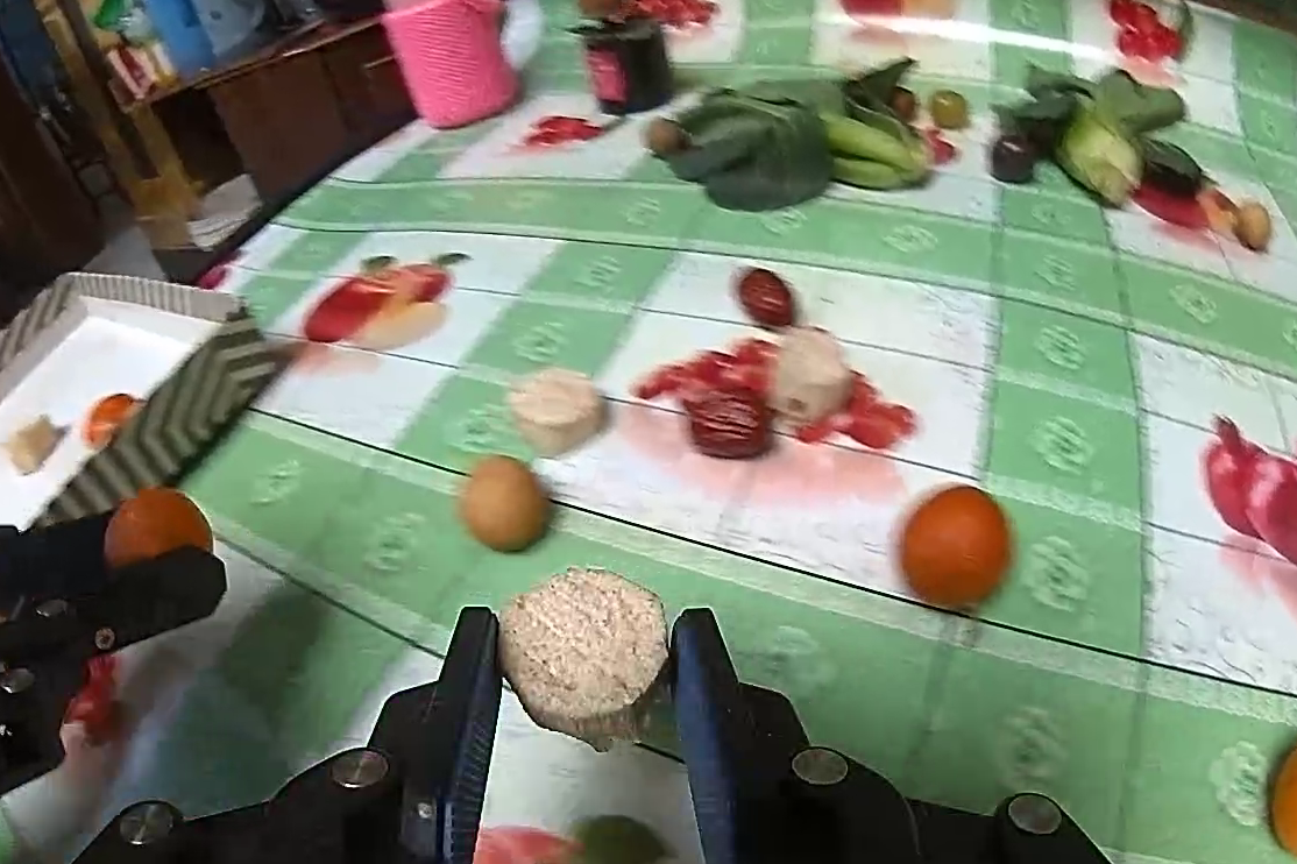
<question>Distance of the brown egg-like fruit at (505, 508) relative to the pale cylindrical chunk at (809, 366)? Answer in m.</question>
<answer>~0.101 m</answer>
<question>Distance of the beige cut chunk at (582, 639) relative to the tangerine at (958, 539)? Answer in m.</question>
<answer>~0.097 m</answer>
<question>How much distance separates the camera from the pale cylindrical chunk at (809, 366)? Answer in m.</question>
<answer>The depth is 0.211 m.</answer>
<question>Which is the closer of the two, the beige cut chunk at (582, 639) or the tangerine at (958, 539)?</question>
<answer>The beige cut chunk, by the look of it.</answer>
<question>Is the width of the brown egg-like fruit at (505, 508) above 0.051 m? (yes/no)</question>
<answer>No</answer>
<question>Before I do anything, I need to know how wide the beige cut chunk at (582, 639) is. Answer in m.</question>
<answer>Best guess: 0.027 m.</answer>
